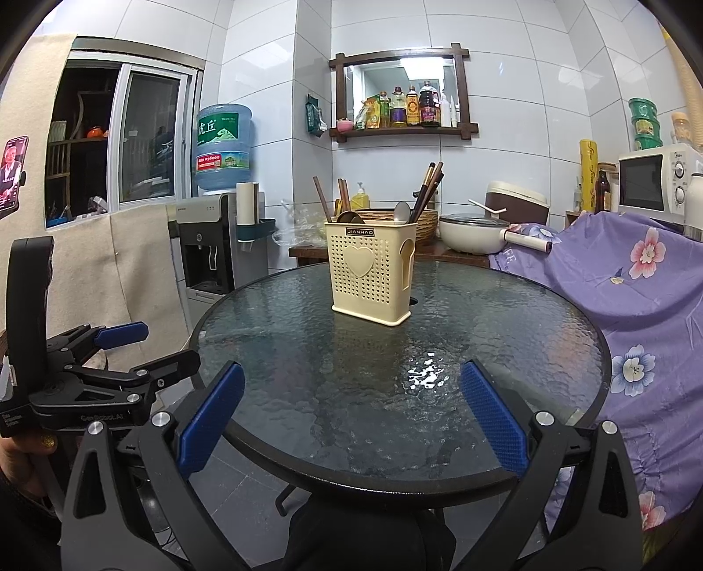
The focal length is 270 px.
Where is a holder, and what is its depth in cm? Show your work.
Location: (372, 258)
Edges: (371, 223), (371, 320)
Size in pixels = 320 - 223 = 97 px
Real size ≈ 15.7 cm
Distance = focal length × real size / size in pixels = 270 × 15.7 / 97 = 43.7 cm
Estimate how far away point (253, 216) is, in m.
0.99
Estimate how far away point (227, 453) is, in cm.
86.1
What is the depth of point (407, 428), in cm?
22.1
